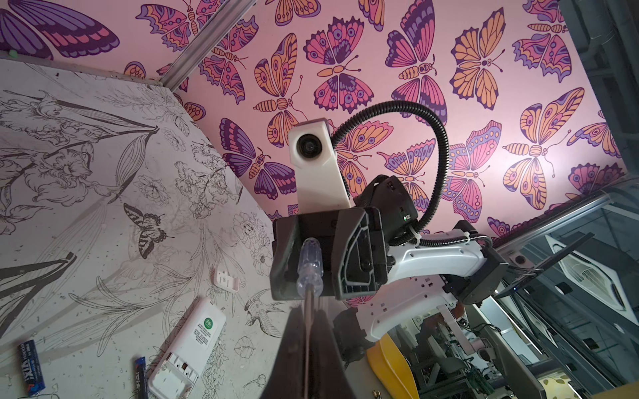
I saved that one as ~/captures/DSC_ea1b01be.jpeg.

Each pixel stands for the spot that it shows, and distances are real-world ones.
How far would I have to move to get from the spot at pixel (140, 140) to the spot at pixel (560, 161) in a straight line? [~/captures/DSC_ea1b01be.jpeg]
1.085m
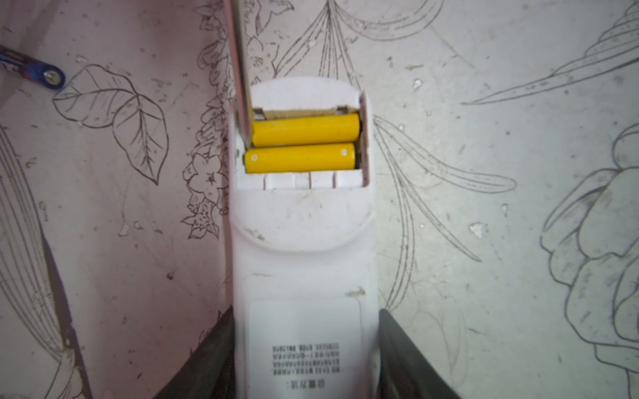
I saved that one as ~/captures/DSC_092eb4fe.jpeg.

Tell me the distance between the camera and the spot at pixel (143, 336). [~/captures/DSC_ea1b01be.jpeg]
0.285m
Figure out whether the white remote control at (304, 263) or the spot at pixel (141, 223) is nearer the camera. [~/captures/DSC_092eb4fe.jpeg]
the white remote control at (304, 263)
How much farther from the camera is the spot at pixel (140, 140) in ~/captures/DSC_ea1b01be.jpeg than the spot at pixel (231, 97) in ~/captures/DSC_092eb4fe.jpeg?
0.353m
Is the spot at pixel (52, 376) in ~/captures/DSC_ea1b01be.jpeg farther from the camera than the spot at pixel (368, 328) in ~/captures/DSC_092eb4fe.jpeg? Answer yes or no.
yes
